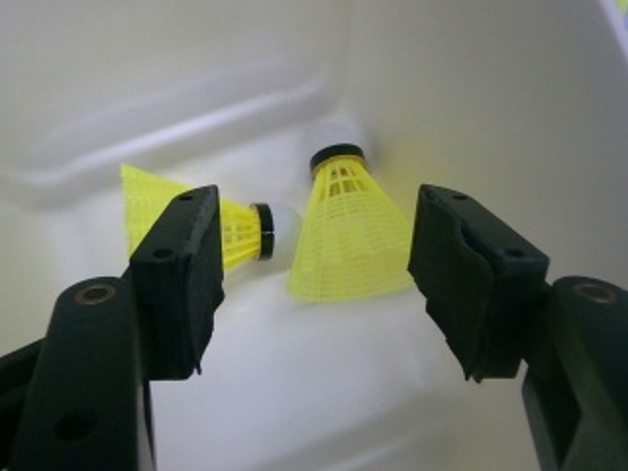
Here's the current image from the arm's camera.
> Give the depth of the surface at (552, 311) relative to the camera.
That's 0.08 metres.
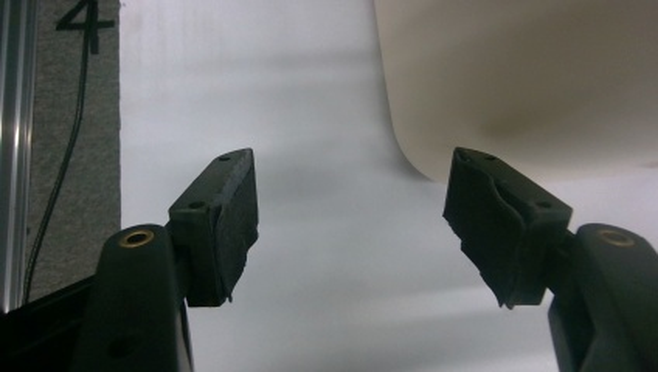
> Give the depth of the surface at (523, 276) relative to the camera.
That's 0.08 metres.
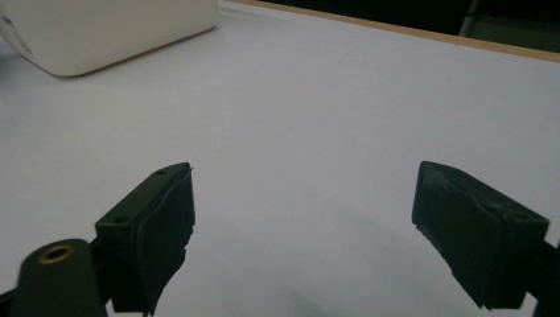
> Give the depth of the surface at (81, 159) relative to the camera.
That's 0.21 metres.
